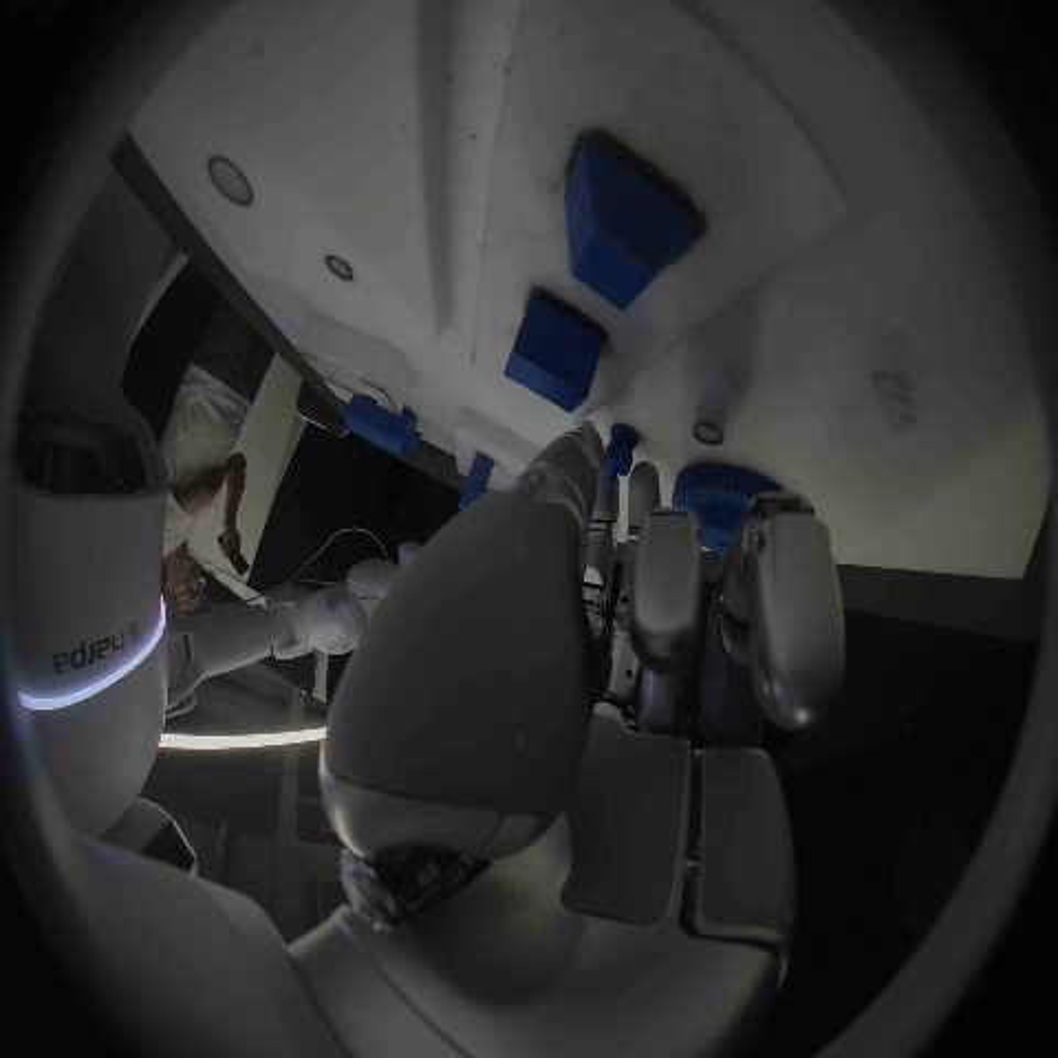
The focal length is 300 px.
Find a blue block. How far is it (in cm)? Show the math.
Location: (556, 351)
Endpoints: (518, 331), (593, 373)
Size in pixels = sqrt((593 - 518)^2 + (373 - 331)^2) = 86 px
True size: about 2.0 cm
Depth = focal length * true size / size in pixels = 300 * 2.0 / 86 = 7.0 cm
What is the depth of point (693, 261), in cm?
4.2
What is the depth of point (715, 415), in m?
0.070
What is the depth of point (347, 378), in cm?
15.7
